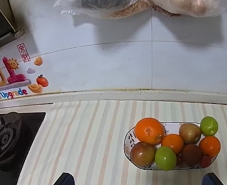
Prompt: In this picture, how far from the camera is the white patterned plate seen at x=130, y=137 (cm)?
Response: 43.9 cm.

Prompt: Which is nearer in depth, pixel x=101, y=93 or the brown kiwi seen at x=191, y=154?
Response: It's the brown kiwi seen at x=191, y=154.

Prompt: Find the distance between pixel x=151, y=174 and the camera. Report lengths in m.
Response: Estimated at 0.359 m.

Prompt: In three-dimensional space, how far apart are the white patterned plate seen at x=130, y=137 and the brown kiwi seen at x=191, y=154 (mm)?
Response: It's about 182 mm.

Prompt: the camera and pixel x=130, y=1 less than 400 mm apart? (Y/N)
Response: Y

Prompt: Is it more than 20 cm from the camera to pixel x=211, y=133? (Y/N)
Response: Y

